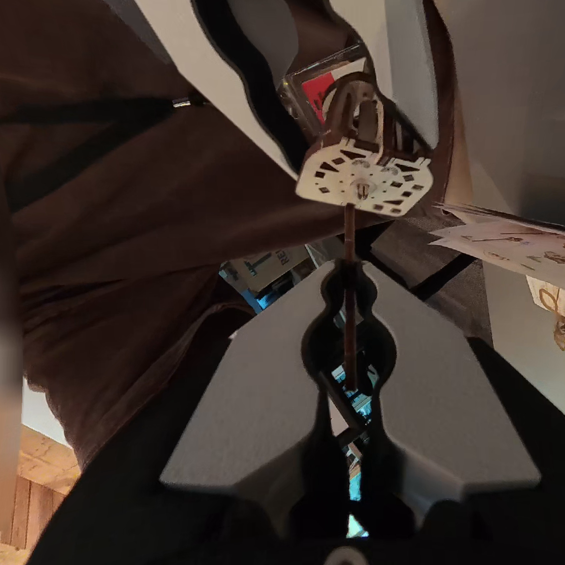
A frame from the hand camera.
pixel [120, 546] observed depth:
5.9 centimetres.
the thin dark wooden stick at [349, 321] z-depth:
12.5 centimetres.
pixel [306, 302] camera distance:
10.9 centimetres.
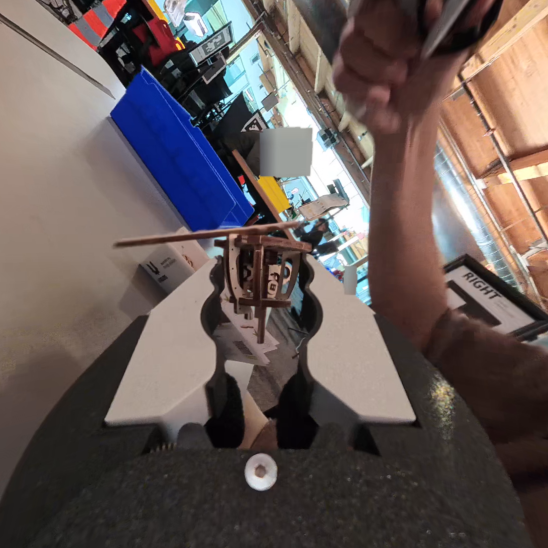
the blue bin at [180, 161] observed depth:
48.7 centimetres.
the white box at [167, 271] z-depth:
27.8 centimetres.
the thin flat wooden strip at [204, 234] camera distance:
15.1 centimetres.
